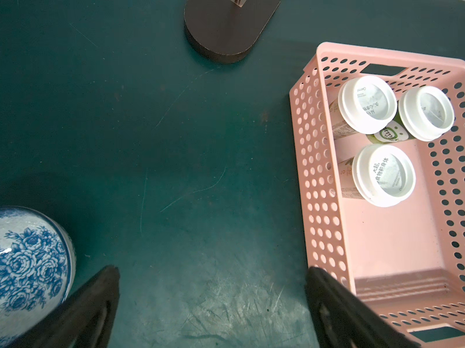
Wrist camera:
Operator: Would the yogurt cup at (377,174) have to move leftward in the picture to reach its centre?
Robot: yes
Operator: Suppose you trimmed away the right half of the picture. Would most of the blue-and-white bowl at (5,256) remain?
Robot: yes
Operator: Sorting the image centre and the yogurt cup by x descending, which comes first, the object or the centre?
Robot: the object
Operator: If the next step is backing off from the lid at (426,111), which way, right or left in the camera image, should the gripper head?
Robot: left
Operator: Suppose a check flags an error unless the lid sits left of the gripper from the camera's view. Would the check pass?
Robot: no
